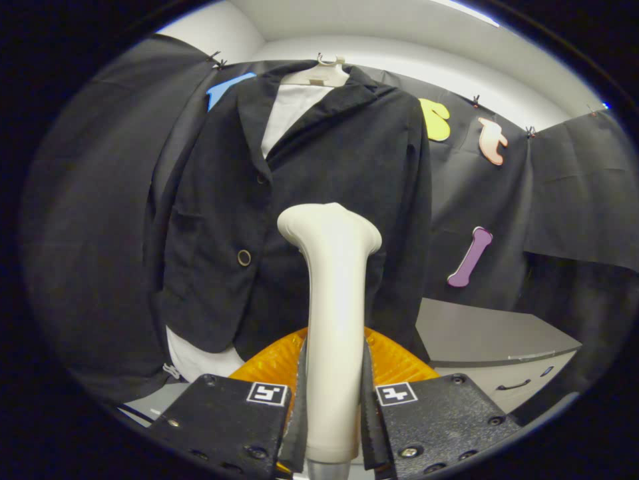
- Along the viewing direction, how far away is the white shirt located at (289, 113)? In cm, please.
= 29.4
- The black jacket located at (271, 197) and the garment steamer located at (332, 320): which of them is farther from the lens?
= black jacket
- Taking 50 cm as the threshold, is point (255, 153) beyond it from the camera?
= no
